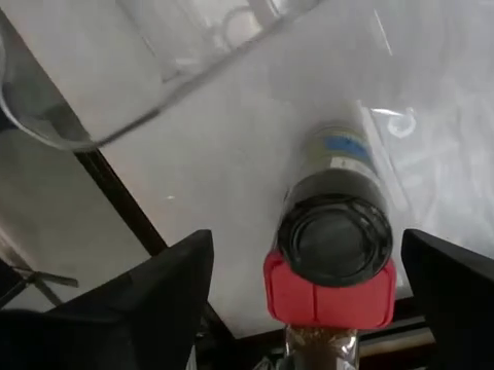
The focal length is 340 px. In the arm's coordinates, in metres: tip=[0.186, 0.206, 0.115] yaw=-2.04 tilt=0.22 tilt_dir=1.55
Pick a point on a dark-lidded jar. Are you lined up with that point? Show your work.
Dark-lidded jar: pixel (336, 235)
Where the gripper would land: (318, 215)
Error right in the image: about 0.006 m
Error up in the image: about -0.008 m
Image right, in the arm's axes = (cos(yaw), sin(yaw)) = (cos(-2.04), sin(-2.04)) = (-0.452, -0.892)
Image up, in the arm's axes = (-sin(yaw), cos(yaw)) = (0.892, -0.452)
Move = error right * image right + error up * image up = 0.006 * (-0.452, -0.892) + (-0.008) * (0.892, -0.452) = (-0.010, -0.002) m
Target = tip + move = (0.186, 0.206) + (-0.010, -0.002) = (0.176, 0.204) m
Length of the move = sqrt((-0.010)^2 + (-0.002)^2) = 0.010 m
Lined up (within 0.02 m)? 0.010 < 0.02, so yes
